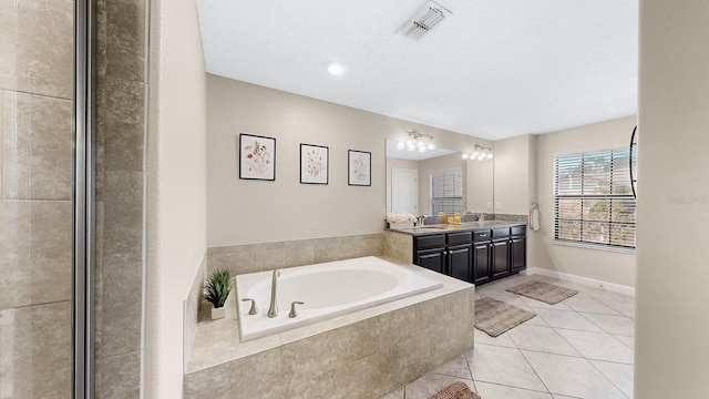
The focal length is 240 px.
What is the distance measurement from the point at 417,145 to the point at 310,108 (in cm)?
158

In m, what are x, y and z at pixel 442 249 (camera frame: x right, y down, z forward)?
(1.09, 0.62, 2.94)

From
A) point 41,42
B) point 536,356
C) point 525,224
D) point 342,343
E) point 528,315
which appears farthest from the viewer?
point 525,224

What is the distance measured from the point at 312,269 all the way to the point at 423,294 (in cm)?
109

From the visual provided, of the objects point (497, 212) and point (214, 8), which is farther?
point (497, 212)

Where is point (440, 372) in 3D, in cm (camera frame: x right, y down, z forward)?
(64, 130, 179)

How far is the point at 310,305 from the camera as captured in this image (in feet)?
7.35

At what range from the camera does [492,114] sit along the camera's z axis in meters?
3.16

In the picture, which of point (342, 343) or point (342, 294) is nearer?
point (342, 343)

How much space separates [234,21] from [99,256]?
161 centimetres

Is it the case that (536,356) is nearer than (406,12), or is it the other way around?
(406,12)

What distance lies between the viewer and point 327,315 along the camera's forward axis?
1.52 m

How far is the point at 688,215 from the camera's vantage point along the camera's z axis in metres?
0.60

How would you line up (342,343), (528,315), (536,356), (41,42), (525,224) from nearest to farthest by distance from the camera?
(41,42) < (342,343) < (536,356) < (528,315) < (525,224)

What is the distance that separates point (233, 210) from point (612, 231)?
197 inches

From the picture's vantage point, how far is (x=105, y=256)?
62cm

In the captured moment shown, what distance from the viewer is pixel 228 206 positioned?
2244 millimetres

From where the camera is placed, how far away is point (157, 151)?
2.21 ft

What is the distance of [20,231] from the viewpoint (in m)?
0.54

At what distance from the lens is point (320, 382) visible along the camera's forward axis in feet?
4.47

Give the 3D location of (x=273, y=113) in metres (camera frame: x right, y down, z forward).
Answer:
(-0.83, -0.88, 2.45)

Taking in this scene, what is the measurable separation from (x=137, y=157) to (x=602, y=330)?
3.80 meters

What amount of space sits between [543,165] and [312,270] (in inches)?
165
